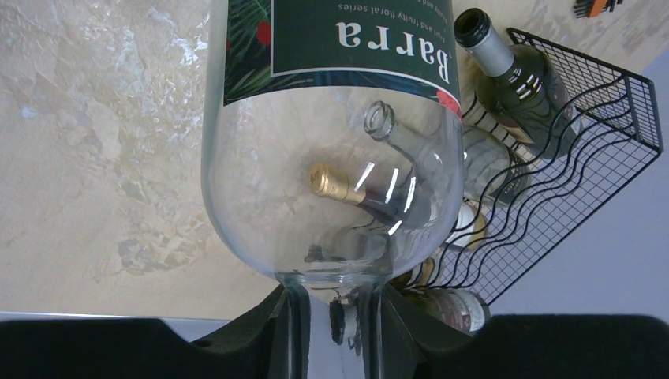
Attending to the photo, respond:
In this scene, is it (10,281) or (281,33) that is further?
(10,281)

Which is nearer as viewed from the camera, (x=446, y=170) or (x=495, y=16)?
(x=446, y=170)

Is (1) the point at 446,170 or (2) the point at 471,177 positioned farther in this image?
(2) the point at 471,177

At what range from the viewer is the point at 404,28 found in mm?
91

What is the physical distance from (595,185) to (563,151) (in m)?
0.184

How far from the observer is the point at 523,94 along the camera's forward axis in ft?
1.105

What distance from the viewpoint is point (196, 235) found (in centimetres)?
36.2

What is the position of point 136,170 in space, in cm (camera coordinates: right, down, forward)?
(-17.0, -2.0, 28.4)

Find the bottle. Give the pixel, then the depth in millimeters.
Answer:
(332, 143), 86 millimeters

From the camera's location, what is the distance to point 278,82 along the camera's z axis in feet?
0.283

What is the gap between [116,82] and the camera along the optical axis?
0.236m

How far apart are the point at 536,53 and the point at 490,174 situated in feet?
0.435

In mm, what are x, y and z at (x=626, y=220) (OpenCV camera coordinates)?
(448, 42, 531)

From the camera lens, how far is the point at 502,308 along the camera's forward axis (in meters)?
0.603

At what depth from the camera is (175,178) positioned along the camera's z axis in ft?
1.005

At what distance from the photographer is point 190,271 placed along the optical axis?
39.4 cm

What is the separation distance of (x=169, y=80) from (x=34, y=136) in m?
0.098

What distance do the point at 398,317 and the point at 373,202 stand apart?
3.0 cm
